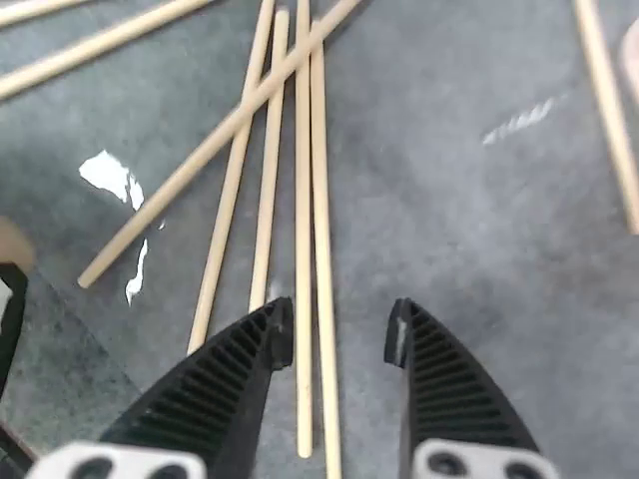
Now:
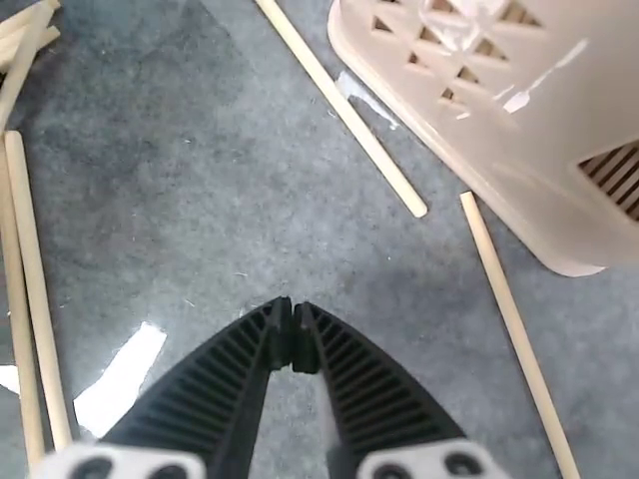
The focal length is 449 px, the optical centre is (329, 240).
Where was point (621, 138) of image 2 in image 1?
out of view
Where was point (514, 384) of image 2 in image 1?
out of view
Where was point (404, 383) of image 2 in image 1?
on the gripper
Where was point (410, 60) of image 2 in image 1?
out of view
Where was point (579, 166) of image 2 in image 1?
out of view
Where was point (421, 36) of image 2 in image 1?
out of view
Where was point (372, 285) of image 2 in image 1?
[568, 273]
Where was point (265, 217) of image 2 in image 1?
[501, 175]
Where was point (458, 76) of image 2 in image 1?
out of view
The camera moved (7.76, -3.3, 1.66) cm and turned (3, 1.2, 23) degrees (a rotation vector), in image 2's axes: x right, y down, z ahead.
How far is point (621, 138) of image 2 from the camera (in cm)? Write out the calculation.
In image 1: out of view, so can't triangulate
Estimated depth ~ 9.5 cm
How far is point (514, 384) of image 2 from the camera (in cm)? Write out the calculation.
In image 1: out of view, so can't triangulate
Estimated depth ~ 17.2 cm
